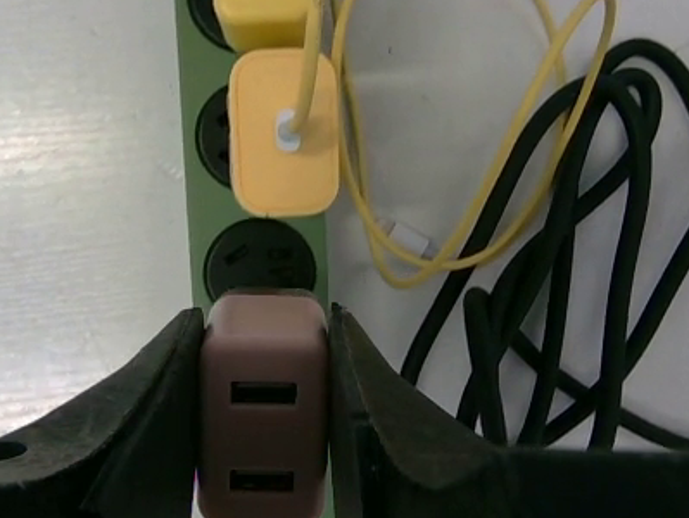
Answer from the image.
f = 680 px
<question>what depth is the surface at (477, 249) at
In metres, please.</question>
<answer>0.24 m</answer>
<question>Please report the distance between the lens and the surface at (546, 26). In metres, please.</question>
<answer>0.25 m</answer>
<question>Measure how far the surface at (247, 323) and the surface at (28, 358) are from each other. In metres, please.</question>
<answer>0.15 m</answer>
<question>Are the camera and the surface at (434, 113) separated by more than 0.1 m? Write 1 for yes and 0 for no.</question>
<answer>1</answer>
